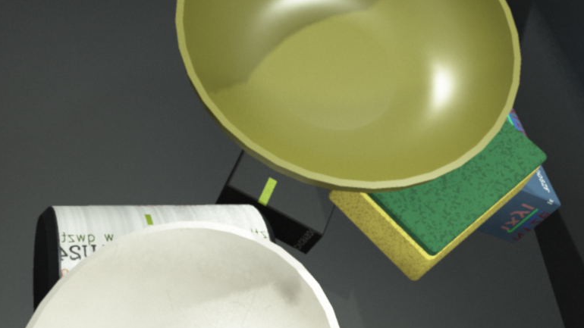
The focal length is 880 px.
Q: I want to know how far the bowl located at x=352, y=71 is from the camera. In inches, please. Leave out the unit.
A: 16.7
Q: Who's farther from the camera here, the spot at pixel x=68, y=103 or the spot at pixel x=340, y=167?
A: spot at pixel x=68, y=103
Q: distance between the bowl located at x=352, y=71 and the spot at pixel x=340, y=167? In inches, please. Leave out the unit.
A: 2.2
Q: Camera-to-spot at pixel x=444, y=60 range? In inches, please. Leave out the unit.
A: 16.8
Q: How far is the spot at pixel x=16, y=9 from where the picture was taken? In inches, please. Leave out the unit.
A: 20.8
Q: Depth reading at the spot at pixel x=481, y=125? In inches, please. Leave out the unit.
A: 15.5
